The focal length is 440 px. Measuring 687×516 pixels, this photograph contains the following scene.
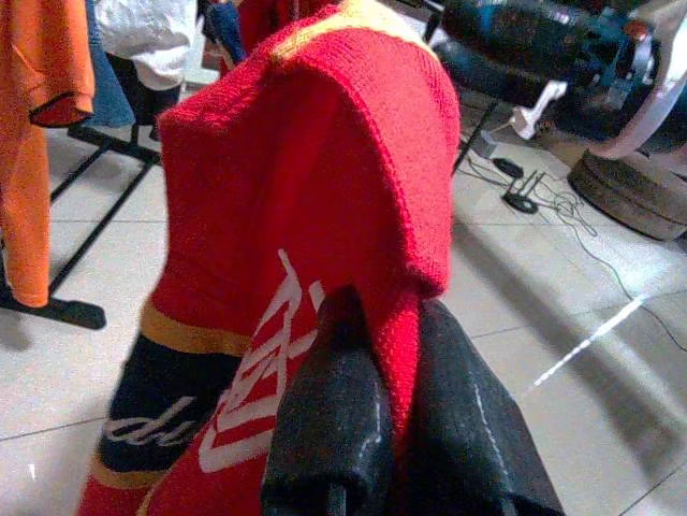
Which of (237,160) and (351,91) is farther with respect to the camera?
(237,160)

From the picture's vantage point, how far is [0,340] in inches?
30.22

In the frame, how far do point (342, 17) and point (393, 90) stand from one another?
31mm

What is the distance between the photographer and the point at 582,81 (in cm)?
18.7

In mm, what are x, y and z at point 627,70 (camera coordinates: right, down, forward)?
(118, -79, 182)

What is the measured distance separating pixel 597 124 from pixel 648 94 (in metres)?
0.02

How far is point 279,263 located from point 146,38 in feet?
2.53

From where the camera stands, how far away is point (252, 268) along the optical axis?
0.496 feet

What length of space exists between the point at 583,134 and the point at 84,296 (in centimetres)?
94.6

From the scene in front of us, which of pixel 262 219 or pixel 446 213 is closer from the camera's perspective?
pixel 446 213

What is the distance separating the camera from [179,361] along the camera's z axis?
7.41 inches

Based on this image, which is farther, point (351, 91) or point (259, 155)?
point (259, 155)

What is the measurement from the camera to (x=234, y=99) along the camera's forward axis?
0.325ft

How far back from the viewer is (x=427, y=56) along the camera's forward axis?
0.10 m

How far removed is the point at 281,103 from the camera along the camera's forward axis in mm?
95

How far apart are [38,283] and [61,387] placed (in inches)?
8.08

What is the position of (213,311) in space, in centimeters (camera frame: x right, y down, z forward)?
(-5.2, 2.1, 17.0)

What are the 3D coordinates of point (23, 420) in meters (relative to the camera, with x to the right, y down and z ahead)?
(-0.521, 0.262, 0.700)

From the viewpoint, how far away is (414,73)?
85 mm

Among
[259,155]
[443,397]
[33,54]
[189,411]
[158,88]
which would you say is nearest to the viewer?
[443,397]

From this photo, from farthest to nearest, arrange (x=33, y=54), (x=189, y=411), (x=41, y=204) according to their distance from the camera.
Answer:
(x=41, y=204), (x=33, y=54), (x=189, y=411)

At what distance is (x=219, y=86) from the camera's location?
4.08 inches

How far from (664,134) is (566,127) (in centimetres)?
4.2
